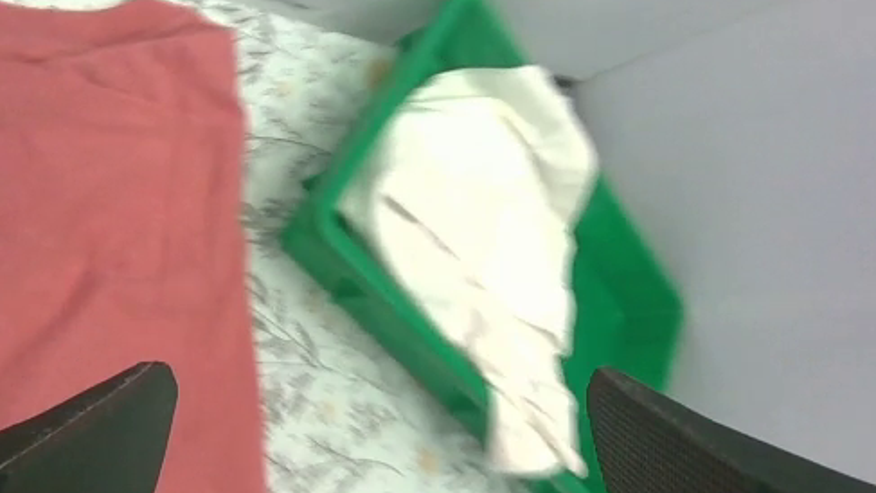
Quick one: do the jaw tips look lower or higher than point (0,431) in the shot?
higher
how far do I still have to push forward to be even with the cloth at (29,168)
around 176 mm
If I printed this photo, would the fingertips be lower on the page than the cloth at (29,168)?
yes
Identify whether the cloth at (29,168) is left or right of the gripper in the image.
left
